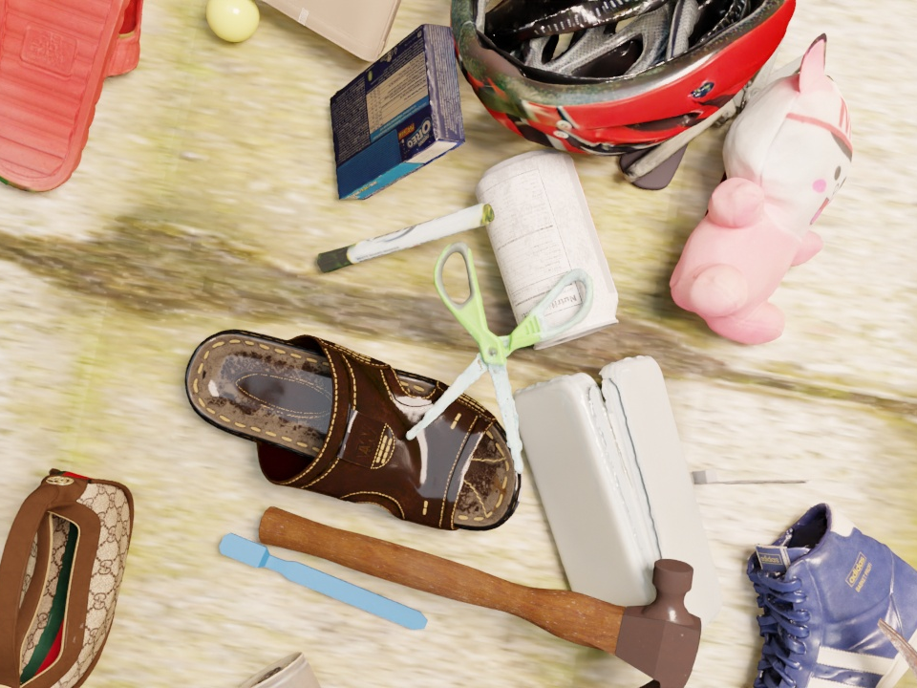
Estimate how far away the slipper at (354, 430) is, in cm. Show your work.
Edges: (186, 384), (519, 477)
Real span parallel to the image plane ≈ 25.4 cm
Apparent span = √((519 − 186)² + (477 − 384)²) = 346 px
Focal length ≈ 880 px
Depth = focal length × real span / apparent span = 880 × 25.4 / 346 = 64.6 cm
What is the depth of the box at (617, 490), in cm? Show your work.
Edges: (630, 356), (707, 623)
Real span parallel to the image plane ≈ 20.8 cm
Apparent span = √((707 − 630)² + (623 − 356)²) = 278 px
Depth = focal length × real span / apparent span = 880 × 20.8 / 278 = 65.8 cm
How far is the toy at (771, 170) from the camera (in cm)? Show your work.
Edges: (826, 35), (712, 328)
Real span parallel to the image plane ≈ 23.5 cm
Apparent span = √((826 − 712)² + (328 − 35)²) = 314 px
Depth = focal length × real span / apparent span = 880 × 23.5 / 314 = 65.9 cm
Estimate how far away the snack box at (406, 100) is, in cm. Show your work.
Edges: (448, 27), (338, 197)
Real span parallel to the image plane ≈ 14.6 cm
Apparent span = √((448 − 338)² + (197 − 27)²) = 202 px
Depth = focal length × real span / apparent span = 880 × 14.6 / 202 = 63.6 cm
